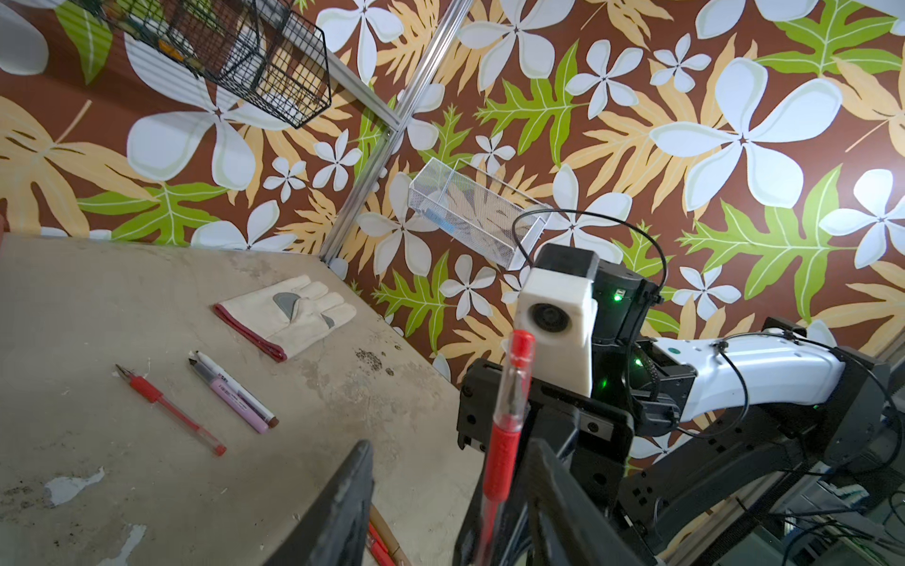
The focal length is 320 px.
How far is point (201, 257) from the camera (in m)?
0.547
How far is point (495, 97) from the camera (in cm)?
73.7
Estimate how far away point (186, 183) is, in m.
0.524
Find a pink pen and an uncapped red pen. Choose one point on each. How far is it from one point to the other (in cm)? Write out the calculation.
Pink pen: at (242, 408), depth ~ 35.9 cm
Uncapped red pen: at (171, 409), depth ~ 31.6 cm
Offset across the image ~ 4.5 cm
Depth offset = 35.9 - 31.6 = 4.3 cm
Distance = sqrt(offset across the image**2 + depth offset**2) = sqrt(4.5**2 + 4.3**2) = 6.2 cm
